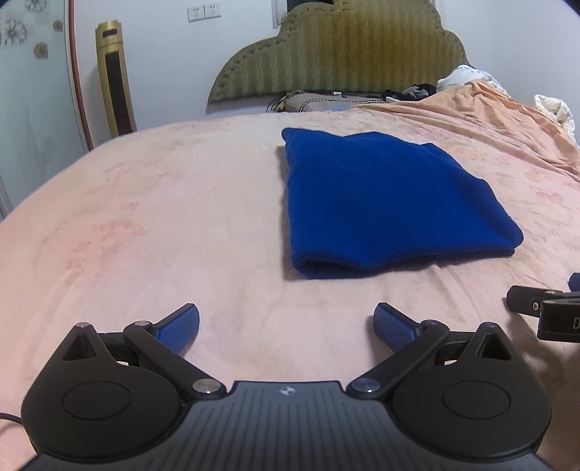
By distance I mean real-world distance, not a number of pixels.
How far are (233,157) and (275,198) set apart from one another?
0.152 metres

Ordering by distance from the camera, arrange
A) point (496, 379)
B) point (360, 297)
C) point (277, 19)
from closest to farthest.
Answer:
point (496, 379)
point (360, 297)
point (277, 19)

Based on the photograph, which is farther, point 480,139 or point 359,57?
point 359,57

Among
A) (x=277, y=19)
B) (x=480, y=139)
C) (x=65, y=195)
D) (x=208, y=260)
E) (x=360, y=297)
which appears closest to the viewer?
(x=360, y=297)

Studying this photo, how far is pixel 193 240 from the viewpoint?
0.225 metres

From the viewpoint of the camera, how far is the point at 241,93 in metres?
1.283

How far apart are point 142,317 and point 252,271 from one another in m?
0.085

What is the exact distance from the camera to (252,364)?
13.3 centimetres

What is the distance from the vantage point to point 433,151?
334 millimetres

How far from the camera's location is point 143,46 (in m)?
1.007

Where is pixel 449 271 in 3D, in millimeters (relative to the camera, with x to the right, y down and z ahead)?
(124, 23, 180)

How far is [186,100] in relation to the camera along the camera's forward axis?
125.5 cm

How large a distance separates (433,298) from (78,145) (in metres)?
1.657

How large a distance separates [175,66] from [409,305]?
1.519 meters

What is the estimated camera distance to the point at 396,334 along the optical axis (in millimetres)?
112

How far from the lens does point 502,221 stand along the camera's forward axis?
193mm

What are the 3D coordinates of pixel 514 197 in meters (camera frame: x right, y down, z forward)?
(0.310, -0.059, 0.272)

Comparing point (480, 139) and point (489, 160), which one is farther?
point (480, 139)

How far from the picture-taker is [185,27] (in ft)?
3.342

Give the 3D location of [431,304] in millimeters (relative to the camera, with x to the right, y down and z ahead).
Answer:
(96, 42, 159)

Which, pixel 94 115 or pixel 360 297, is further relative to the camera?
pixel 94 115

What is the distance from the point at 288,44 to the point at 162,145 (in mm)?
1127

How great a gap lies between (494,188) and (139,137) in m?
0.752
